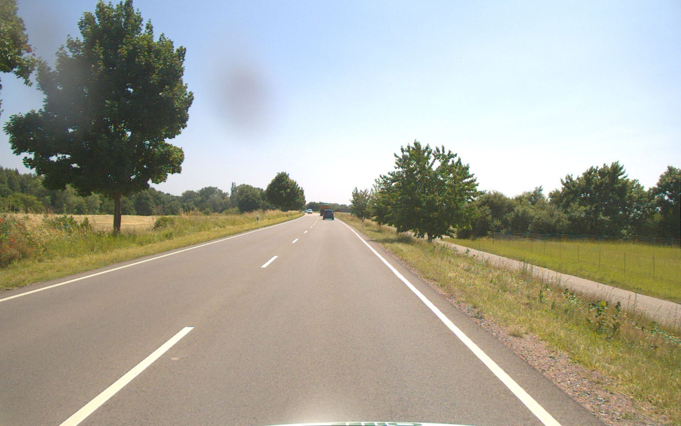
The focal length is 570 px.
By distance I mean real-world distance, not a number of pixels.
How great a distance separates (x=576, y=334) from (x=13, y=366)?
6773 millimetres

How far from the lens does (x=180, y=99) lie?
76.1 feet

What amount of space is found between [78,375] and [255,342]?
2008 millimetres

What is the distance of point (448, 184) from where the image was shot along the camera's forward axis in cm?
3017

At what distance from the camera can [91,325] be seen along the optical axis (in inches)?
294

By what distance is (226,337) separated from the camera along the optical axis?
6834mm

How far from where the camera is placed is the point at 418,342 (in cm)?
677

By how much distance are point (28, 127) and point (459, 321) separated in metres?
21.2

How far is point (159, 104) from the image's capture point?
22.8m

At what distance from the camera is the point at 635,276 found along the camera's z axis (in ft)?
83.2

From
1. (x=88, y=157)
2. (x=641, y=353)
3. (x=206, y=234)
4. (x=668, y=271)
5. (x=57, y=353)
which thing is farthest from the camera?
(x=206, y=234)

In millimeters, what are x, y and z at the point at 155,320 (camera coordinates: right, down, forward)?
(-2631, 1452, 7910)

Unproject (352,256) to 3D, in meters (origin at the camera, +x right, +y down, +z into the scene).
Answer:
(0.22, 1.50, 19.11)

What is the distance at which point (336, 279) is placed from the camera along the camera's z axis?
12.7 m

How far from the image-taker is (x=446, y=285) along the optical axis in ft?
40.1

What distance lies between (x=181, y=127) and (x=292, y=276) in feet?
47.5

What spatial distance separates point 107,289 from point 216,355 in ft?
19.0

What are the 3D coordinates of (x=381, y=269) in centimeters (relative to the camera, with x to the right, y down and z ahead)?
(94, 150, 1510)

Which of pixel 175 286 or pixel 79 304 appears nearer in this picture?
pixel 79 304

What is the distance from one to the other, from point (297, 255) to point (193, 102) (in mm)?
8499

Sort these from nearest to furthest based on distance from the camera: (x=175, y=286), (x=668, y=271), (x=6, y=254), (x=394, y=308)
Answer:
(x=394, y=308)
(x=175, y=286)
(x=6, y=254)
(x=668, y=271)

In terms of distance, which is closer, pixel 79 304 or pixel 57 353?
pixel 57 353

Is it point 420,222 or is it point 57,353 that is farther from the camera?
point 420,222
